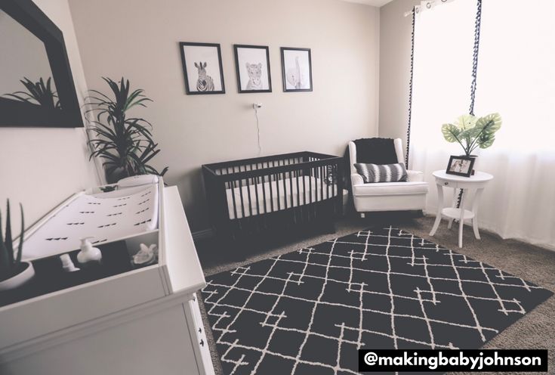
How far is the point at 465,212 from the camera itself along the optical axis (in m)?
2.50

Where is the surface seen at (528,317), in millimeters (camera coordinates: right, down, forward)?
(1436, 744, 1485)

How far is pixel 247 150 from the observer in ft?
9.88

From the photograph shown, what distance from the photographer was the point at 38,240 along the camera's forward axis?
0.87 meters

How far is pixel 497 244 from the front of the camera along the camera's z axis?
2.37 meters

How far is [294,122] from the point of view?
3221 millimetres

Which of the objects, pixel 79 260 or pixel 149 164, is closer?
pixel 79 260

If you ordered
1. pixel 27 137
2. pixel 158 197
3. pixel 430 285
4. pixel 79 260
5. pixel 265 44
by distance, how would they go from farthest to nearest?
pixel 265 44
pixel 430 285
pixel 158 197
pixel 27 137
pixel 79 260

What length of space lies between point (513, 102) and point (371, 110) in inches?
65.1

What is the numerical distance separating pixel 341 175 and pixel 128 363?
7.98 feet

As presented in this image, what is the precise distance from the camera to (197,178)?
2.83 m

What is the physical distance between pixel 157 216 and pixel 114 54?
205 centimetres

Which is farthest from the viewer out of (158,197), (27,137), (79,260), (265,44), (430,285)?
(265,44)

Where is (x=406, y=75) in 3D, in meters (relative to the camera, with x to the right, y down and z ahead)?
(1.62, -1.41, 3.27)

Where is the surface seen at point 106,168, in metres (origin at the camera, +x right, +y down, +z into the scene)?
(-1.56, -0.17, 2.38)

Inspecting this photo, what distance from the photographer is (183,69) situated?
2568mm

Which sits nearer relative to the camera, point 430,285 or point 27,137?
point 27,137

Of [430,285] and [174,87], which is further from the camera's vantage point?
[174,87]

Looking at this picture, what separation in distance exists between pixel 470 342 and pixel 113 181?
2844mm

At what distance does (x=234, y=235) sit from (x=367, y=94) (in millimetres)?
2708

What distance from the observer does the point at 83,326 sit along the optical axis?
2.01ft

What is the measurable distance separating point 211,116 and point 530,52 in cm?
287

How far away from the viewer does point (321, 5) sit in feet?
10.2
